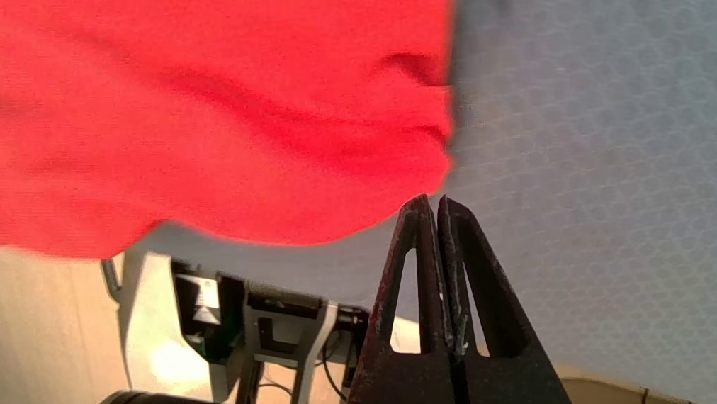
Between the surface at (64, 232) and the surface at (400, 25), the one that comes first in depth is the surface at (400, 25).
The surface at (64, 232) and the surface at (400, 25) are 5.7 in apart.
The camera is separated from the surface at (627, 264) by 7.2 in.
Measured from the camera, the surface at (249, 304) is 29.4 in away.
